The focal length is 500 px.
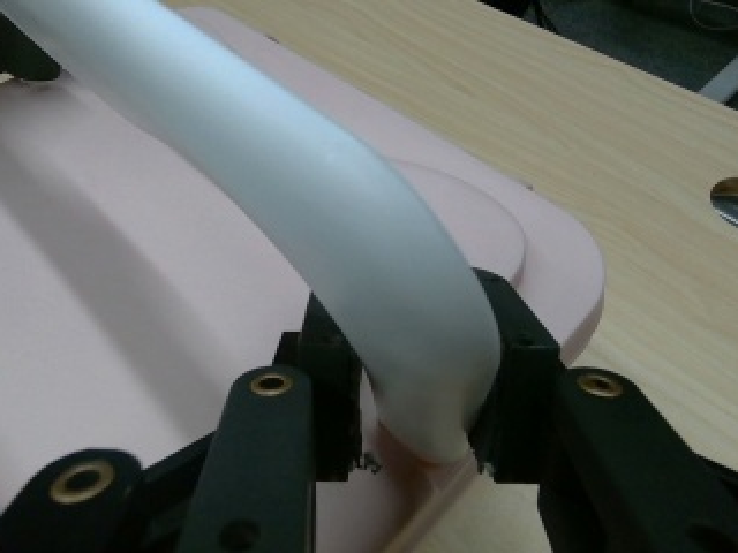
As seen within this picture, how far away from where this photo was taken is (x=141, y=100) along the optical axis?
7.1 centimetres

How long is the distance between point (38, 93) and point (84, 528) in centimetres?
19.8

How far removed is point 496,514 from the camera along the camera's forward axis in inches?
9.18

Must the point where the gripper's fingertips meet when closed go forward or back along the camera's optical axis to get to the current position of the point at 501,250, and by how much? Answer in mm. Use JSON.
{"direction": "forward", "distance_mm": 29}

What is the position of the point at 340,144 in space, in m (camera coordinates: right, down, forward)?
(-0.004, -0.018, 0.066)

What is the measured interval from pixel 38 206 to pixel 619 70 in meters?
0.425

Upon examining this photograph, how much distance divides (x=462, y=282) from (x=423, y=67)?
39.6 centimetres

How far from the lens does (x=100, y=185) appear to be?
16.7 centimetres

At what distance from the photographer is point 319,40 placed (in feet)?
1.486

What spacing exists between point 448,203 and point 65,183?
5.08 inches

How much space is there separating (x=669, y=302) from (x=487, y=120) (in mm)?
183

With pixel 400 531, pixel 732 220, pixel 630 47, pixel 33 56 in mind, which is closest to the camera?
pixel 400 531

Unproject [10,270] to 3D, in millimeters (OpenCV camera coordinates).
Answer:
(-105, -2, 144)

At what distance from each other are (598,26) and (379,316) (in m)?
1.782

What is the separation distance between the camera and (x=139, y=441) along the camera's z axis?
10.0 centimetres

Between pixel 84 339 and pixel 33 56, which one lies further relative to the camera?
pixel 33 56

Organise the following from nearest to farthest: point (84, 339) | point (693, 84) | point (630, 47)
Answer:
point (84, 339) → point (693, 84) → point (630, 47)

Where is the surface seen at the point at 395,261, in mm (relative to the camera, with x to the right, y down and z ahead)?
(3, -2, 65)

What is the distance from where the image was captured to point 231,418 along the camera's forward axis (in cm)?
6.2

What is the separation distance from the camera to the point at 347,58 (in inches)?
17.16

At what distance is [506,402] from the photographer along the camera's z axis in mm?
75

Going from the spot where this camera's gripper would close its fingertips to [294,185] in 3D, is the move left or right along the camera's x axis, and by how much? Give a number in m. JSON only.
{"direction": "left", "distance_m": 0.017}

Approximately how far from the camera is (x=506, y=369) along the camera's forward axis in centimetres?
7.4

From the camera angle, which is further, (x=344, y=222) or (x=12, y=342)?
(x=12, y=342)

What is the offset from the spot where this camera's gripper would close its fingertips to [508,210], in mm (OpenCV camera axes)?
(38, -28, 50)

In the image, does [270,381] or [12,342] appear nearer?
[270,381]

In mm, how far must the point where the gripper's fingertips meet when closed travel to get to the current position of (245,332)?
39
